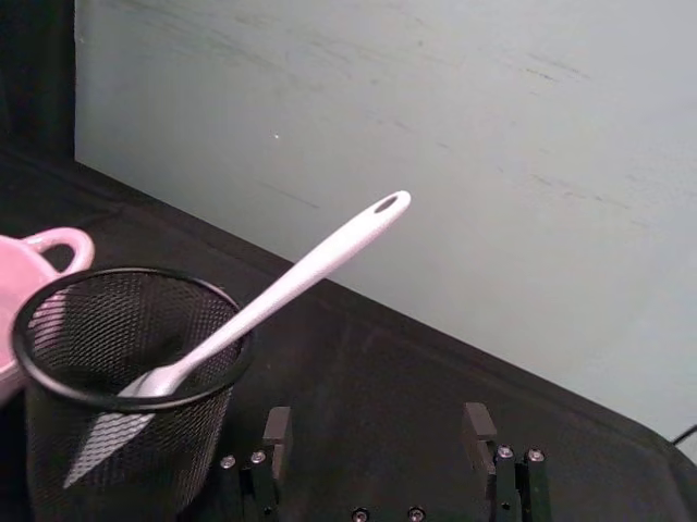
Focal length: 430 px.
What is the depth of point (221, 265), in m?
0.407
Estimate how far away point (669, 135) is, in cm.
57.8
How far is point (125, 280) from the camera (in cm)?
20.2
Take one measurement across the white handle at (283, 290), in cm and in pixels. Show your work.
Real size ≈ 12.9 cm
Endpoints: (183, 370), (407, 194)
Size in the image = √((407 − 183)² + (370 − 194)²) = 285 px
